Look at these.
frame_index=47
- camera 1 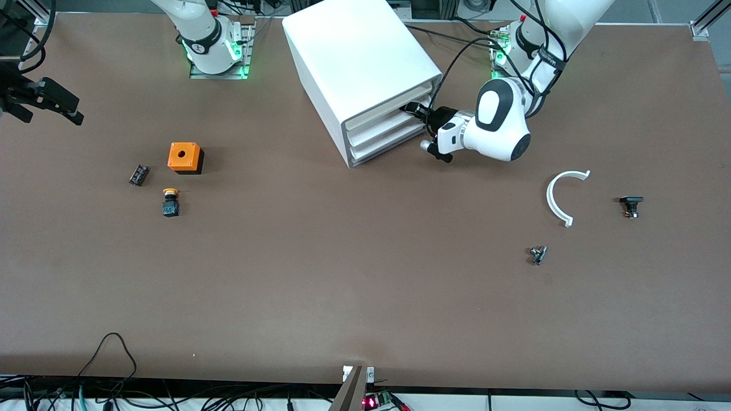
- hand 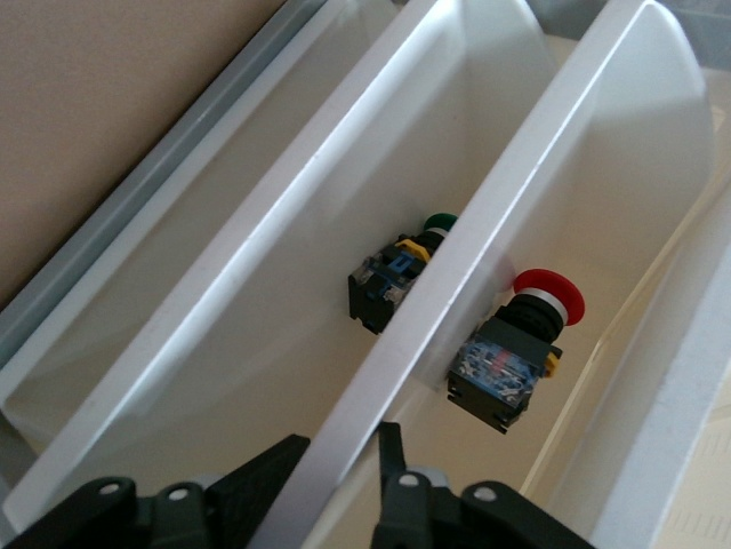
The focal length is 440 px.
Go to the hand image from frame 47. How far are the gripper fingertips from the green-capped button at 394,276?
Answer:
about 0.100 meters
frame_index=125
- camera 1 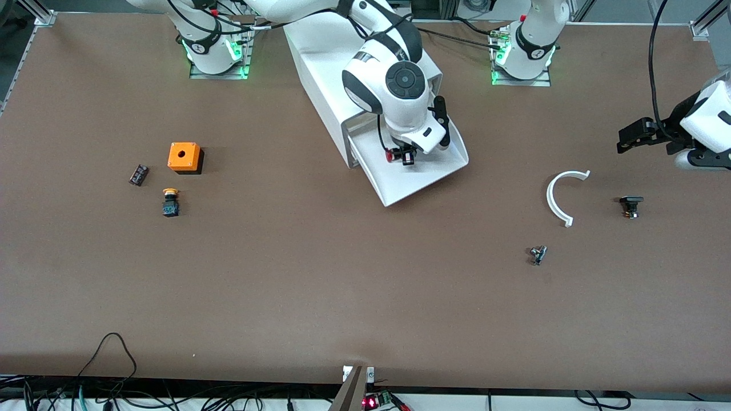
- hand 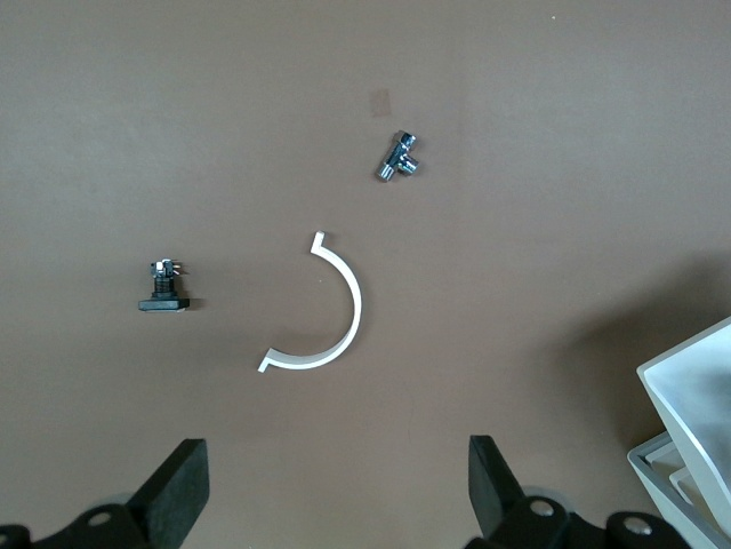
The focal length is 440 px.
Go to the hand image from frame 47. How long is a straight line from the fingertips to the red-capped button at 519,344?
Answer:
about 0.105 meters
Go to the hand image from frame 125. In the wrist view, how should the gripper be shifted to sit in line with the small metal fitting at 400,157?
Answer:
right 0.046 meters / up 0.172 meters
